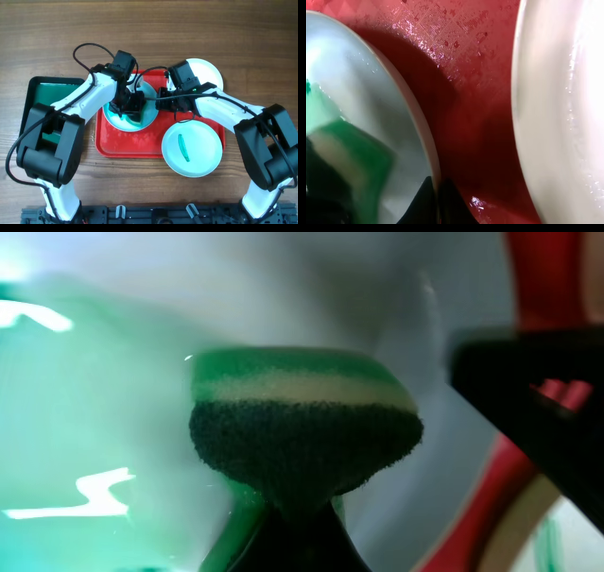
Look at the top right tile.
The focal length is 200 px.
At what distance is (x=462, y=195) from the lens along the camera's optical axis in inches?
3.91

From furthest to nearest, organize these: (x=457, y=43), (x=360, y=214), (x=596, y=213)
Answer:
(x=360, y=214) → (x=457, y=43) → (x=596, y=213)

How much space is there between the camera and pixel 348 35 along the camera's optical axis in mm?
105

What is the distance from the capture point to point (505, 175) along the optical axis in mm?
88

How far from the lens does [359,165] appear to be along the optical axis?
0.106m

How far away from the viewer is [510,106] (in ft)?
0.272

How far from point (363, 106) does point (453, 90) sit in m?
0.057

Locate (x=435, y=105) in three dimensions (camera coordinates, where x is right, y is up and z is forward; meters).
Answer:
(-0.010, 0.003, 0.097)

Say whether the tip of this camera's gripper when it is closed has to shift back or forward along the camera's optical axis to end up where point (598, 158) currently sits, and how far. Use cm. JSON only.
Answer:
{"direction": "back", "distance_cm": 3.2}

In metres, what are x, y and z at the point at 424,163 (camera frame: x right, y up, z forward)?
(-0.016, -0.026, 0.101)

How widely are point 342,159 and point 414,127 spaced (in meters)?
0.043

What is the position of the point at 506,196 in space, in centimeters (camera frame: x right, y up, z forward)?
(2.2, -3.7, 9.0)

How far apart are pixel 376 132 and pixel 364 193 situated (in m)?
0.035

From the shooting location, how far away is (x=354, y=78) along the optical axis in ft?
0.368

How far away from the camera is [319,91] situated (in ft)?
0.426

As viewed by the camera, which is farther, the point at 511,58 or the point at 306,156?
the point at 306,156

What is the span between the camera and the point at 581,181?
0.213 ft

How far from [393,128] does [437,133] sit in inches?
0.99

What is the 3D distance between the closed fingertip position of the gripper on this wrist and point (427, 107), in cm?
3.7

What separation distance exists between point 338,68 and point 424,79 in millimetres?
60

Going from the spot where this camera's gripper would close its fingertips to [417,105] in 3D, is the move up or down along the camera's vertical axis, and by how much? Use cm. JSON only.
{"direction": "up", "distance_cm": 3.8}

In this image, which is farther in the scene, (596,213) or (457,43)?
(457,43)

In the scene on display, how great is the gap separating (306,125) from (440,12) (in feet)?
0.434

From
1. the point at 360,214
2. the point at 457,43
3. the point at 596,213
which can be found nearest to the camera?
the point at 596,213

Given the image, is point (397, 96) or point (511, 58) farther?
point (397, 96)

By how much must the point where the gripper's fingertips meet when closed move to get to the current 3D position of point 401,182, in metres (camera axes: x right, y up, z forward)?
(-0.021, -0.004, 0.015)

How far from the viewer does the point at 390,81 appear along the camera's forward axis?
9.8 cm
